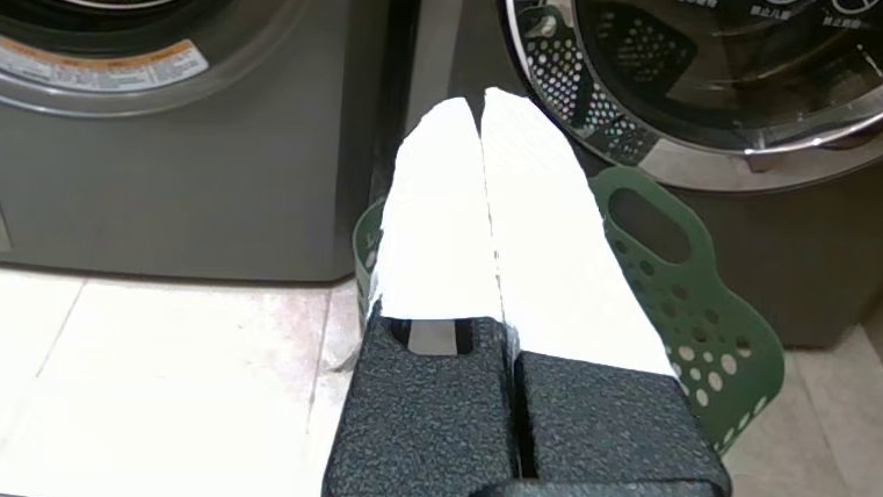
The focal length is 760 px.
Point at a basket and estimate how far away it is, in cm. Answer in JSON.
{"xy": [692, 309], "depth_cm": 78.6}
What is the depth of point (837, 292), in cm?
100.9
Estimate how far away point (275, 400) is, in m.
0.94
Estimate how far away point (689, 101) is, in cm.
81.2
